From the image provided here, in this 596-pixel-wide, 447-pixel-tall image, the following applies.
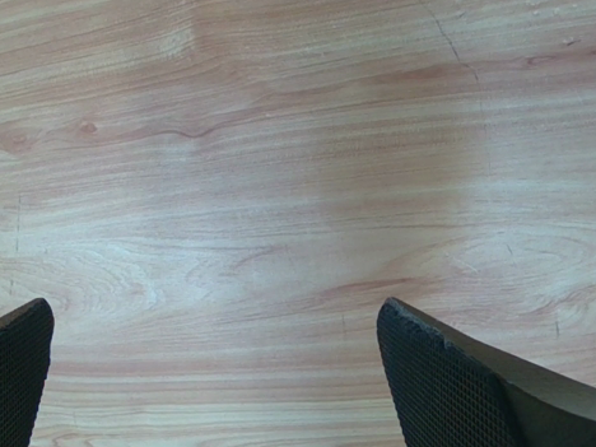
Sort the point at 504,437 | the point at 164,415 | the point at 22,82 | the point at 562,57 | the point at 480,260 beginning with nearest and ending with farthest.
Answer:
1. the point at 504,437
2. the point at 562,57
3. the point at 480,260
4. the point at 22,82
5. the point at 164,415

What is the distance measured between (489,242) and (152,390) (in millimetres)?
194

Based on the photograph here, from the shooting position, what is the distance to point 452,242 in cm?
25.6

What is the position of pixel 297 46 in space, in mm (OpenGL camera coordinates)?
(-1, 80, -252)

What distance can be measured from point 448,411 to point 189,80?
205 mm

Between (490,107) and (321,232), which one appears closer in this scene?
(490,107)

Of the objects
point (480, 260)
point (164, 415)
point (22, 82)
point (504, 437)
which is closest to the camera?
point (504, 437)

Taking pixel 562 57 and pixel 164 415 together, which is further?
pixel 164 415

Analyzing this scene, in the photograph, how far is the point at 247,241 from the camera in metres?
0.28

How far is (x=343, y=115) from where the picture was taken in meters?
0.25

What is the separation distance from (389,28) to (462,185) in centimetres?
7.5

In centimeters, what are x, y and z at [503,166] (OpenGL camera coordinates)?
(8.5, 2.4, -24.7)

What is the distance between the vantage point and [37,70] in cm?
27.7

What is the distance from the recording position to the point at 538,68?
0.777 feet

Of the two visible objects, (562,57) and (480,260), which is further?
(480,260)

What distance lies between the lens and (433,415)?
4.53 inches

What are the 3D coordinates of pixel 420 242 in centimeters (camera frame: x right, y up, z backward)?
(5.4, -0.9, -25.9)

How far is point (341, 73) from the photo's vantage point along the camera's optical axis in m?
0.25

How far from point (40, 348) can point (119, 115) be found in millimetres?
172

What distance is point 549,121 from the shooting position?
24.0cm

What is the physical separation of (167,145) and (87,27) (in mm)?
73

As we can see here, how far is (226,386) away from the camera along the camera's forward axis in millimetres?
293

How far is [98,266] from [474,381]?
0.792ft
